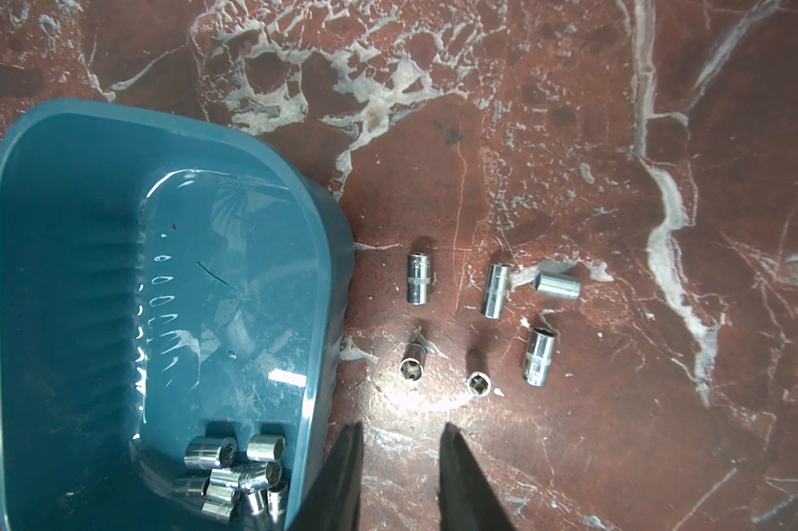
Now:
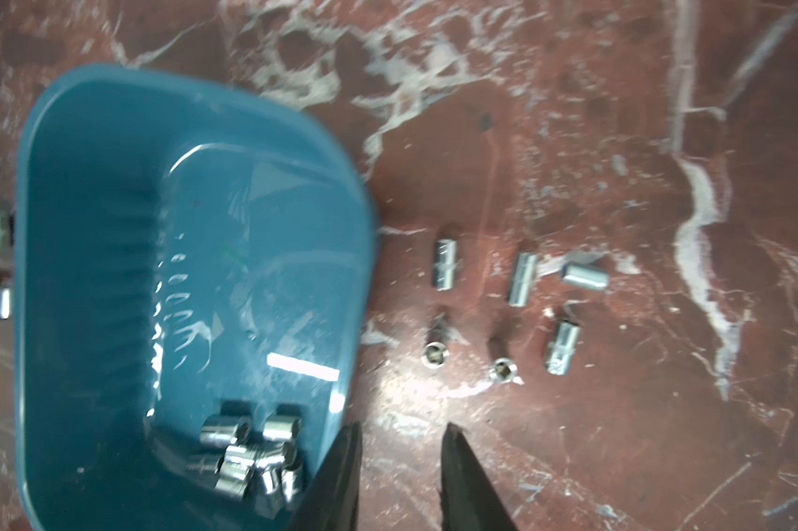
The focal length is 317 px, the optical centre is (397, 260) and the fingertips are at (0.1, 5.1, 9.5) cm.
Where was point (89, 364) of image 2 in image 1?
[71, 390]
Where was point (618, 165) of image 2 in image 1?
[585, 173]
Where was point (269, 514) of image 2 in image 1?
out of view
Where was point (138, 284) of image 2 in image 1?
[120, 308]
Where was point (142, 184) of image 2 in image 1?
[119, 210]
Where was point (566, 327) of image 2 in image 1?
[542, 337]
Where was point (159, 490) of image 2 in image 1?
[147, 513]
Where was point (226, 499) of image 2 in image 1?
[213, 522]
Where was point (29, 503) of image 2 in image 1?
out of view
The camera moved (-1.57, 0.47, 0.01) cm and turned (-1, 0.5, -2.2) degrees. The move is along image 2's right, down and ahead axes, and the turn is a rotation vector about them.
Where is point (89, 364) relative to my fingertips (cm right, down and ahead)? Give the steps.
Match in image 1: (71, 390)
Lens distortion: small
With the camera's turn undone = (71, 390) rotated by (1, -0.5, 2.2) degrees = (63, 372)
Disparity in x = 63 - 89 = -26 px
Pixels from centre = 63 - 397 = -334 px
Depth = (focal length × move right - pixels from centre × move ahead) / disparity = (317 × (-1.57) - (-334) × 0.01) / (-26) = (-497.69 - (-3.34)) / (-26) = -494.35 / (-26) = 19.0 cm
Right of the camera ≈ -18.6 cm
Down from the camera ≈ 5.8 cm
From the fingertips = (right, down, depth) - fingertips = (-18.6, 5.8, 19.0) - (0.1, 5.1, 9.5) = (-18.7, 0.7, 9.5) cm
Would closing now pinch that exact spot? no
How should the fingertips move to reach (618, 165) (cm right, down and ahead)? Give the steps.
Match in image 1: (585, 173)
Lens distortion: small
With the camera's turn undone = (585, 173) rotated by (1, -0.5, 2.2) degrees = (585, 175)
Disparity in x = 585 - 618 = -33 px
Pixels from centre = 585 - 397 = 188 px
Depth = (focal length × move right - pixels from centre × move ahead) / disparity = (317 × (-1.57) - 188 × 0.01) / (-33) = (-497.69 - 1.88) / (-33) = -499.57 / (-33) = 15.1 cm
Right of the camera ≈ 10.5 cm
Down from the camera ≈ -4.3 cm
From the fingertips = (right, down, depth) - fingertips = (10.5, -4.3, 15.1) - (0.1, 5.1, 9.5) = (10.4, -9.4, 5.6) cm
Would closing now pinch that exact spot? no
